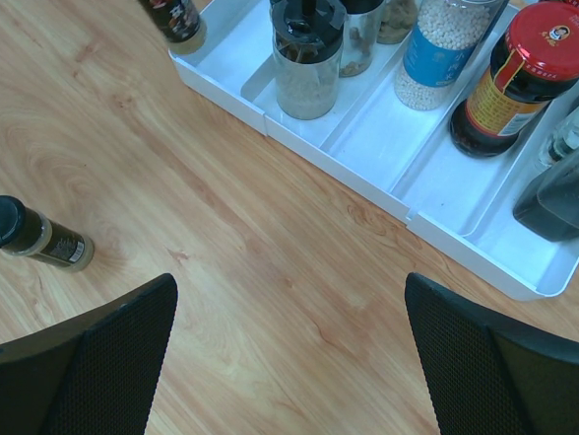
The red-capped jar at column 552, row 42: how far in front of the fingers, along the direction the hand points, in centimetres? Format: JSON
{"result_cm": 19.9}
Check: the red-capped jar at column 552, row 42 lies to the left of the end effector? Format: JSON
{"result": false}
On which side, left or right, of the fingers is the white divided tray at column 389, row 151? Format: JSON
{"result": "right"}
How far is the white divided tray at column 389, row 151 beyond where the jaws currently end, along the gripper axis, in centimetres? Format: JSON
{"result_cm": 24.3}
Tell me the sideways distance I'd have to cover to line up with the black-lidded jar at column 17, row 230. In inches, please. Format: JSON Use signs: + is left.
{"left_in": 8.0}
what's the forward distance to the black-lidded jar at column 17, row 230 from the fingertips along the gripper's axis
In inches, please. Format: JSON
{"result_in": 4.0}
